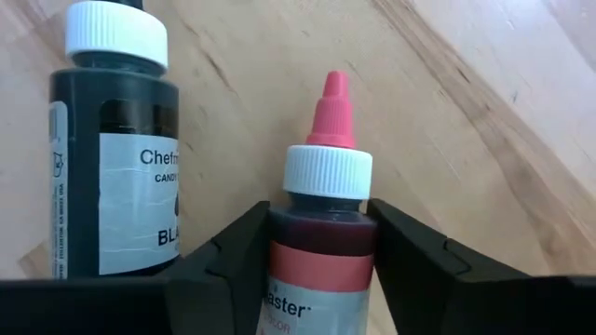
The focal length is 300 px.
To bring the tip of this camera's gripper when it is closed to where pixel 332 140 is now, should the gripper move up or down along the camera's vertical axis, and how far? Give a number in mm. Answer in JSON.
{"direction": "up", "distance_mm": 27}

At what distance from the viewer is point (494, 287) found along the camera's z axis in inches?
1.94

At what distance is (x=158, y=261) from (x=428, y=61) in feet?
0.392

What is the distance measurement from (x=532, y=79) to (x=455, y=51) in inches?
1.33

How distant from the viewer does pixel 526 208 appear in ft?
0.398

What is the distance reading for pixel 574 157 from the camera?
0.122 m

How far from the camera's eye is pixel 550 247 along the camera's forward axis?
122mm

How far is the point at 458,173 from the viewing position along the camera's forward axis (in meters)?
0.120

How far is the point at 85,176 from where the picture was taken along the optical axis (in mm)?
79

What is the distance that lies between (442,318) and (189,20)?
0.404 feet

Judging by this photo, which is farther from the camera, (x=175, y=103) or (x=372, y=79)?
(x=372, y=79)

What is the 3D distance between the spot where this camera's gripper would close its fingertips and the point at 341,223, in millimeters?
27

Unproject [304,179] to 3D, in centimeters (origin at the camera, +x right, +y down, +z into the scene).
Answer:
(0.3, 0.4, 8.9)

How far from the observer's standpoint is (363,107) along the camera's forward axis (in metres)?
0.118

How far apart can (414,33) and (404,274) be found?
3.62 inches

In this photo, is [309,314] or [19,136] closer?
[309,314]

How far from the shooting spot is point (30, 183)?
0.362 ft

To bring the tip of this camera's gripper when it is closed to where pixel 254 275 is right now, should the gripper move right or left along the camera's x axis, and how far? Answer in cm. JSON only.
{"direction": "left", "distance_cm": 2.1}

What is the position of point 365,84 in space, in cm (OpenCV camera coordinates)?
(2.7, -3.2, 11.8)

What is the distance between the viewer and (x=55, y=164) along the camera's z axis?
81 mm

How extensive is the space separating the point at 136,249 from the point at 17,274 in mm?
66

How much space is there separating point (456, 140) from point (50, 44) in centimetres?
15.8

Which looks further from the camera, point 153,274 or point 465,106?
point 465,106

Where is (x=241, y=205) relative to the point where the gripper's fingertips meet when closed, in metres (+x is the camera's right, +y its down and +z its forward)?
(-0.031, -0.004, 0.006)

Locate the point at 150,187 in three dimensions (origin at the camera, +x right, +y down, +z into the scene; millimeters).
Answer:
(-41, 6, 85)
